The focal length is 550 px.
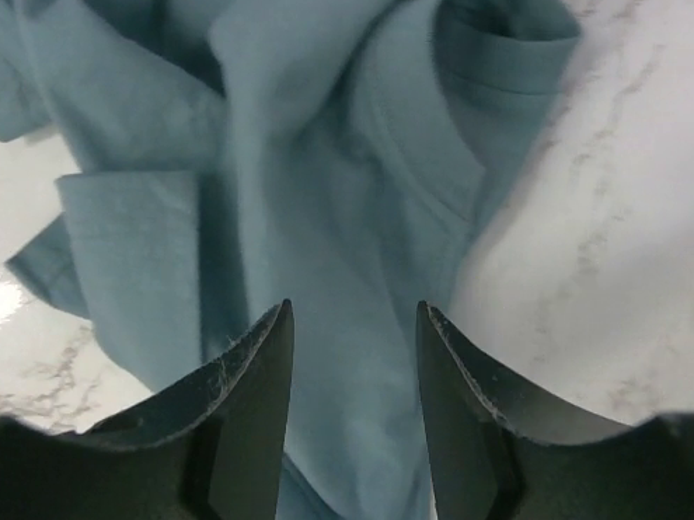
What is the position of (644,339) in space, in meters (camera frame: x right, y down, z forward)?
(0.140, 0.038, 0.254)

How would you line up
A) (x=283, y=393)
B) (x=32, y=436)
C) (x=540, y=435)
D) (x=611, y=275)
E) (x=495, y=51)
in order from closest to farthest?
(x=32, y=436) → (x=540, y=435) → (x=283, y=393) → (x=495, y=51) → (x=611, y=275)

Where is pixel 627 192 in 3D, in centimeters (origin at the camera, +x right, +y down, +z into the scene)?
(12.8, -3.1, 24.5)

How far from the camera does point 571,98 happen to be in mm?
242

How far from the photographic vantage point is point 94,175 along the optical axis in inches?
8.67

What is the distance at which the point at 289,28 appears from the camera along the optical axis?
7.73 inches

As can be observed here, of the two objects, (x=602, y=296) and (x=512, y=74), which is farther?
(x=602, y=296)

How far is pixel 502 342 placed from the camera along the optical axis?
265 millimetres

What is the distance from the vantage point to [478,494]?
0.251 feet

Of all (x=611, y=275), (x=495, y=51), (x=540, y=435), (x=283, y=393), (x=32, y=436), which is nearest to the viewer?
(x=32, y=436)

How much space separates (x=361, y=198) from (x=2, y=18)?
0.636 feet

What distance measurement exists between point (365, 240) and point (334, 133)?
0.05 m

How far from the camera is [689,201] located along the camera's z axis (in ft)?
0.79

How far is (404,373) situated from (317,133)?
107mm

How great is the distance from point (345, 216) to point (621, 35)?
14.6cm

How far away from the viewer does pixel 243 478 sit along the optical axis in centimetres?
8.9

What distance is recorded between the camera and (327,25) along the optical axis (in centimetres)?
19.7

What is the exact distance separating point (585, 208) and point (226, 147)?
163 mm

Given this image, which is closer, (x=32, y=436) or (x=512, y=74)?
(x=32, y=436)

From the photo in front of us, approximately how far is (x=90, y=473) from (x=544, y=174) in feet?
0.79

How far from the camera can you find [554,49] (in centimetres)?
22.3

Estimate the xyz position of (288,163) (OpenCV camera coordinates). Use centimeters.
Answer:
(-2.3, -3.8, 21.6)

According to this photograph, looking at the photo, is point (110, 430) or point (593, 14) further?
point (593, 14)
